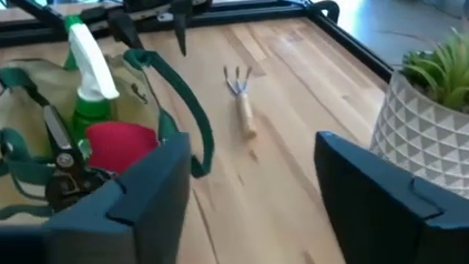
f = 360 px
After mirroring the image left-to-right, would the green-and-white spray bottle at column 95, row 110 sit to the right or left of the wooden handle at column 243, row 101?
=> Right
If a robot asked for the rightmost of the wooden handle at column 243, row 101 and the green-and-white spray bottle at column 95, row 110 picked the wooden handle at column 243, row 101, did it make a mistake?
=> No
